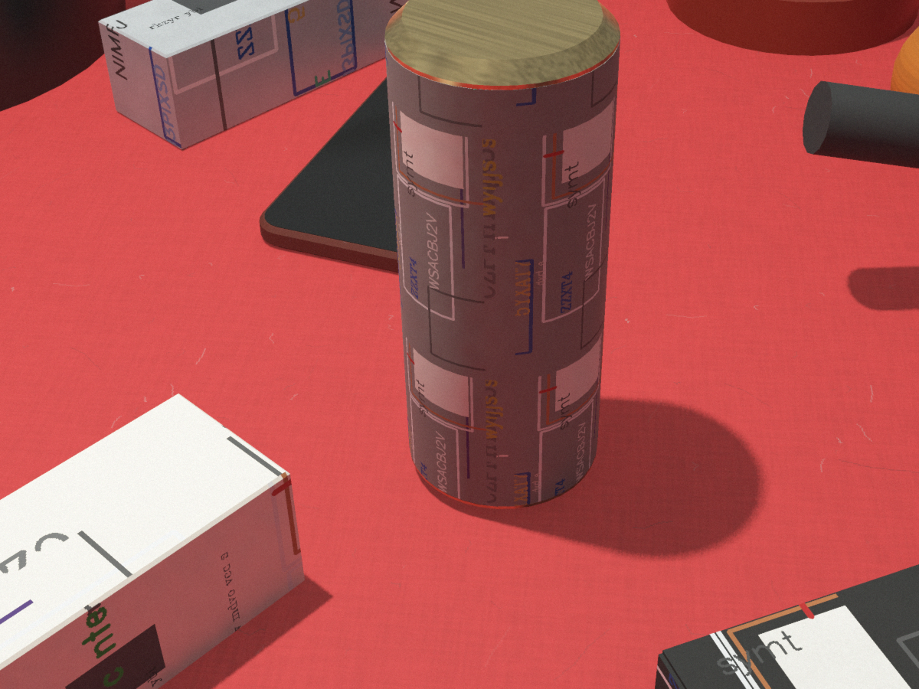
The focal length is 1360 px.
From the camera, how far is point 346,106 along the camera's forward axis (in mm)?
549

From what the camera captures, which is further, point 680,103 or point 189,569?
point 680,103

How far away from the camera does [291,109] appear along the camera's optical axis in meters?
0.548

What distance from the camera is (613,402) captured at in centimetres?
40.4

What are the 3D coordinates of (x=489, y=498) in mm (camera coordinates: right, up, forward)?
(8, -41, 363)

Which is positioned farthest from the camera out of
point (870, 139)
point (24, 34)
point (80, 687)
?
point (24, 34)

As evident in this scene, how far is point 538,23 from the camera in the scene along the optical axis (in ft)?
0.985

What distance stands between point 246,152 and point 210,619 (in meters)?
0.240

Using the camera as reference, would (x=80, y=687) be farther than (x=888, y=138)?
No

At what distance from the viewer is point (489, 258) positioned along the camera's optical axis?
0.314m

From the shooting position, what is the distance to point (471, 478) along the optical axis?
360mm

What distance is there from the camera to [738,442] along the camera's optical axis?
0.389m

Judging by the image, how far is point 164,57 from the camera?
500mm

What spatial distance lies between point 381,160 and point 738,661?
0.256 metres

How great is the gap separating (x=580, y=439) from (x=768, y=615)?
0.072 metres

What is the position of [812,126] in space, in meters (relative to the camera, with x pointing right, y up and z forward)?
(0.105, 0.065, 0.406)

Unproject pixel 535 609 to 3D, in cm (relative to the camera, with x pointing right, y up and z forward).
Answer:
(1.9, -6.7, 34.2)

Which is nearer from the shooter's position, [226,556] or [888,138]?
[226,556]

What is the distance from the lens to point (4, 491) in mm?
380

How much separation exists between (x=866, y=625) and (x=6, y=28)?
15.74 inches

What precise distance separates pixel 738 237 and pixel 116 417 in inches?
8.55

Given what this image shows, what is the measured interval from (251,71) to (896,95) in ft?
0.820

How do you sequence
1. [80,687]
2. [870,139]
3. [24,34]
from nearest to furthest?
1. [80,687]
2. [870,139]
3. [24,34]
